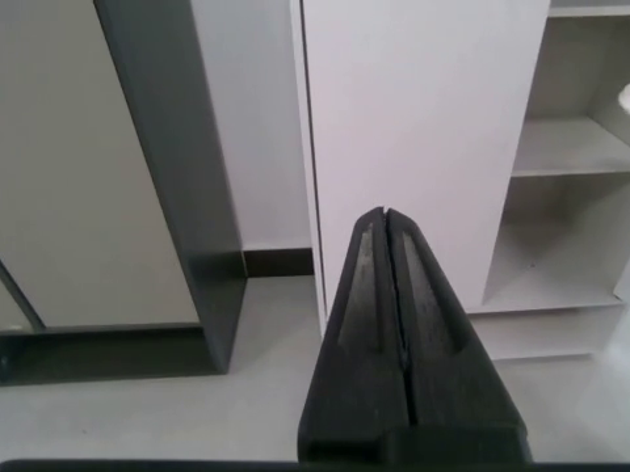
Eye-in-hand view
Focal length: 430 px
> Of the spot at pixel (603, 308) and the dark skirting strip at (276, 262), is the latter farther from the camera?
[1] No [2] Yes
[2]
